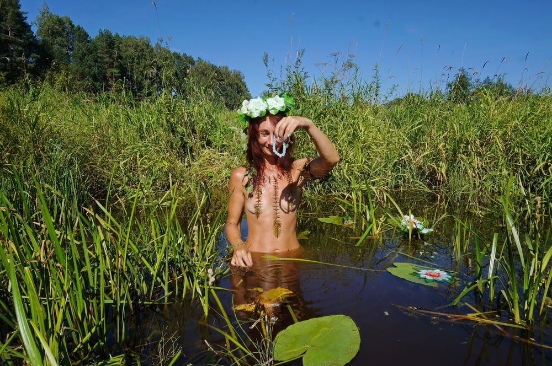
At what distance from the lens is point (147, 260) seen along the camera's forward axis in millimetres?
2277

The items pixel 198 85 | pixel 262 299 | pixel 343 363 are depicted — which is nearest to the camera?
pixel 343 363

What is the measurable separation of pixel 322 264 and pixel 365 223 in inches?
39.4

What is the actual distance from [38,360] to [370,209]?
2.50 m

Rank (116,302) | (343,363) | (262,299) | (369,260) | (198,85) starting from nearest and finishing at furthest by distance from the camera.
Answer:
(343,363)
(116,302)
(262,299)
(369,260)
(198,85)

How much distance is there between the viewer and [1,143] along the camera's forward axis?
3.43 metres

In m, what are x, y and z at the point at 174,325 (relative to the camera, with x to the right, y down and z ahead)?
(-0.57, 0.79, 1.95)

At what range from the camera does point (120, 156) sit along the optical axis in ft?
15.8

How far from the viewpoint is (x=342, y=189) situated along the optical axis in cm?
461

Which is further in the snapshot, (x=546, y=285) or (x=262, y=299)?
(x=262, y=299)

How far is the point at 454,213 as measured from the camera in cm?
410

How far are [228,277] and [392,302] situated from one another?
1170 mm

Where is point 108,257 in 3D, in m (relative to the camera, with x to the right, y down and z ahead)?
(-0.89, 0.40, 1.88)

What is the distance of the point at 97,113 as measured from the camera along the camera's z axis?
18.9 ft

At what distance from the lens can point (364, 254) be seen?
3.08 m

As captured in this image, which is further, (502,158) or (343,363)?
(502,158)

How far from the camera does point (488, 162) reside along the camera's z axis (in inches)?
176

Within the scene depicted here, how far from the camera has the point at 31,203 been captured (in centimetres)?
275

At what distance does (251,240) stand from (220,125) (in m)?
3.60

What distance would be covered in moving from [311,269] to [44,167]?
8.39 feet

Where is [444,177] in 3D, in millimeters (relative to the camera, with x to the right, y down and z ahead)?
(2281, -78, 4762)

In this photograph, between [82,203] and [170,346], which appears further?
[82,203]

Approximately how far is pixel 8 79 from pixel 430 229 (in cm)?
2573
